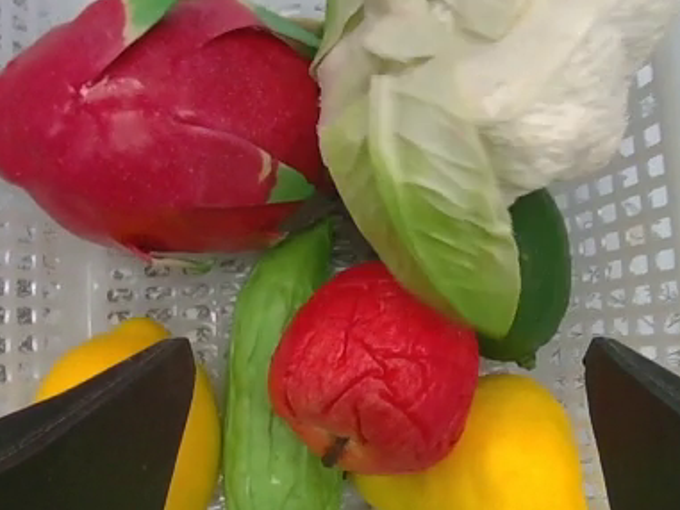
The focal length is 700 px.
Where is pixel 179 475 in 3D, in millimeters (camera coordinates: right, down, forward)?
(-54, 75, 240)

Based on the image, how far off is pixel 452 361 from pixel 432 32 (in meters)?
0.097

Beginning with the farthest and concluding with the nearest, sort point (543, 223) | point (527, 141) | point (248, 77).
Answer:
point (543, 223) > point (248, 77) > point (527, 141)

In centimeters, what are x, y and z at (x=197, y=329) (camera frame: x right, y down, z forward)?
(-6.0, 3.2, 30.4)

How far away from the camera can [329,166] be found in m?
0.196

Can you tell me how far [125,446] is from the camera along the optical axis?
4.54 inches

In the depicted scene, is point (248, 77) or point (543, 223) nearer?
point (248, 77)

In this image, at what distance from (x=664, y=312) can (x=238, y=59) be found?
0.168 m

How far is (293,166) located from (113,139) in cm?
5.6

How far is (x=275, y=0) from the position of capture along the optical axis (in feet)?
1.053

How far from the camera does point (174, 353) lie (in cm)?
14.0

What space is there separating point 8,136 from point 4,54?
0.220 ft

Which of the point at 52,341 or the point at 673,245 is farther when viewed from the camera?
the point at 52,341

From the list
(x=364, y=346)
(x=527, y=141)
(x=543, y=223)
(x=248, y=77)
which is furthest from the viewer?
(x=543, y=223)

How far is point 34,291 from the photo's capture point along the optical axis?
28.6cm

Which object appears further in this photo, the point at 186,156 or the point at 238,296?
the point at 238,296

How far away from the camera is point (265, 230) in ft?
0.815

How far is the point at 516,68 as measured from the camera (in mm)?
165

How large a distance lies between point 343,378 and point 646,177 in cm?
12.8

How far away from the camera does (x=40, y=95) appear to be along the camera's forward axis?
22.1 centimetres

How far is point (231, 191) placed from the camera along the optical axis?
0.223 metres

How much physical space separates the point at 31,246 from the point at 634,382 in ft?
0.802

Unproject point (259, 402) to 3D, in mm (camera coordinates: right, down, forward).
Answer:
(-29, 53, 256)
